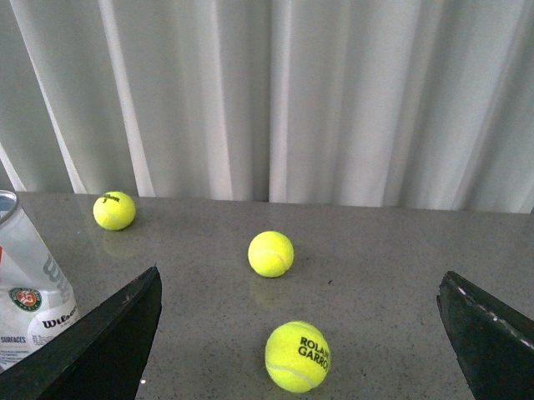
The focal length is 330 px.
fingertips to the can located at (29, 292) along approach axis: 126 millimeters
in-plane offset from the gripper axis to the can located at (29, 292): 208 millimeters to the left / 133 millimeters down
